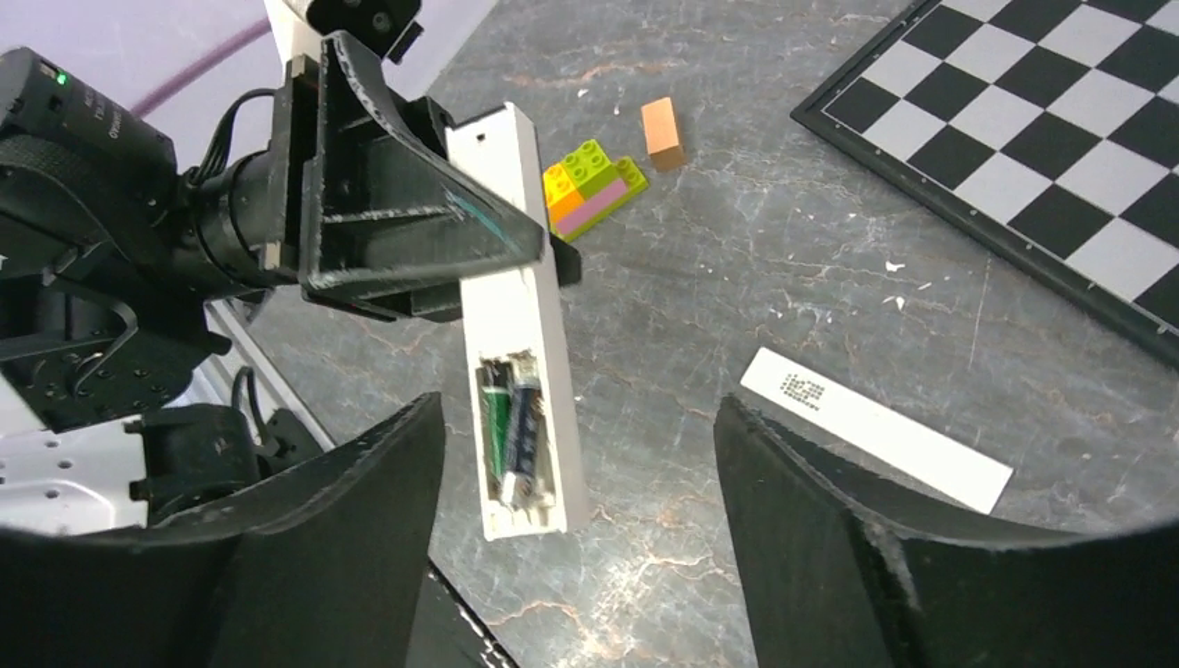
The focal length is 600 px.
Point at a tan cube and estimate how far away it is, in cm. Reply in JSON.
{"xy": [665, 149], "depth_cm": 45.6}
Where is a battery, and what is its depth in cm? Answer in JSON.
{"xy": [492, 376], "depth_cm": 20.1}
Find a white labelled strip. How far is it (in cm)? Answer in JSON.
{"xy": [951, 466], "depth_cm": 32.8}
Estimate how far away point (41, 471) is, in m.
0.334
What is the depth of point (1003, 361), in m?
0.337
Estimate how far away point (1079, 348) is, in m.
0.325
